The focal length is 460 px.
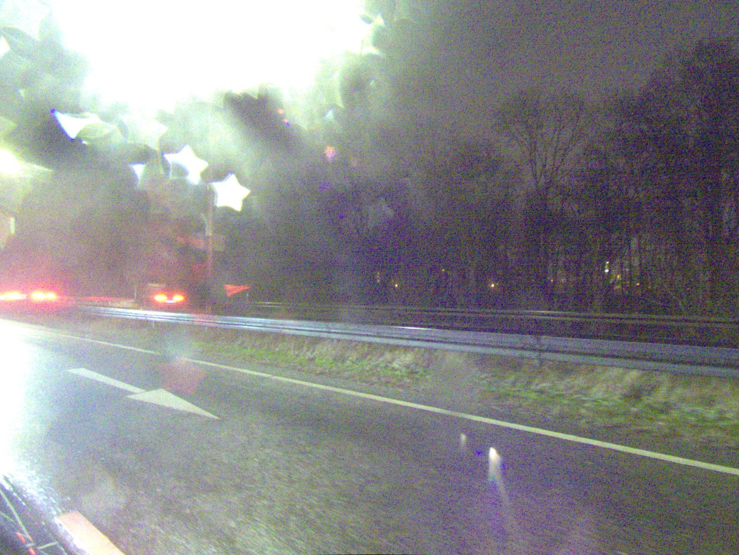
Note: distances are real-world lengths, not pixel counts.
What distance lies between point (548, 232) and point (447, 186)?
19.2 m

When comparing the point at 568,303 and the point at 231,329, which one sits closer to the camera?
the point at 231,329

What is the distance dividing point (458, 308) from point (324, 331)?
14626 millimetres

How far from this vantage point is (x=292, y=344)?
9.27 meters

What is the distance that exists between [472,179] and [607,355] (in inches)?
683

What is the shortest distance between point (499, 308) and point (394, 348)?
1373 centimetres

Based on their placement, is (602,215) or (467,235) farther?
(602,215)

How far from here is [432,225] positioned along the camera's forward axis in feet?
73.8

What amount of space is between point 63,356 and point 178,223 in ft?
130

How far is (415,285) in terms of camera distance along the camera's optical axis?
26259mm

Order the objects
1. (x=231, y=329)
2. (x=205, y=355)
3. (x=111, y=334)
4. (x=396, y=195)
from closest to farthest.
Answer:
1. (x=205, y=355)
2. (x=231, y=329)
3. (x=111, y=334)
4. (x=396, y=195)

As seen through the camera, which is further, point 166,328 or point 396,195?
point 396,195

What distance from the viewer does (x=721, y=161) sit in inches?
1007

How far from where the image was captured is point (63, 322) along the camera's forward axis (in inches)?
717

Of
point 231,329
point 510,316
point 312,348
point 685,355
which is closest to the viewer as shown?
point 685,355

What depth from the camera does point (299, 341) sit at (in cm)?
982

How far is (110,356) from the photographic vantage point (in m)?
9.62

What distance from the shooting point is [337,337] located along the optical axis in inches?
328

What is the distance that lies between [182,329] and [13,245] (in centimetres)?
2820

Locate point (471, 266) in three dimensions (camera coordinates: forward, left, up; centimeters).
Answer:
(2382, -530, 56)

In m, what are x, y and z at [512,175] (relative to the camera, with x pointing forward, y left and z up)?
(23.08, -7.22, 4.95)

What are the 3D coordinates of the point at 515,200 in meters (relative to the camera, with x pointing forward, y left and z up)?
(22.29, -7.12, 3.60)

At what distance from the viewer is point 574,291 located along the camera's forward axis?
749 inches
